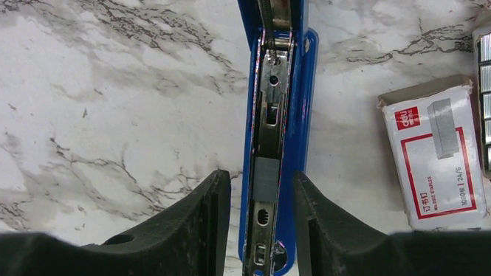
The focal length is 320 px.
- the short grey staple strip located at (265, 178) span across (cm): 1.2
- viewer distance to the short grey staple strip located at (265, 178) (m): 0.156
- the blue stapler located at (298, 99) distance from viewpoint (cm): 15.6
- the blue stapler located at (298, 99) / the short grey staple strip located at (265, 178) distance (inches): 1.6
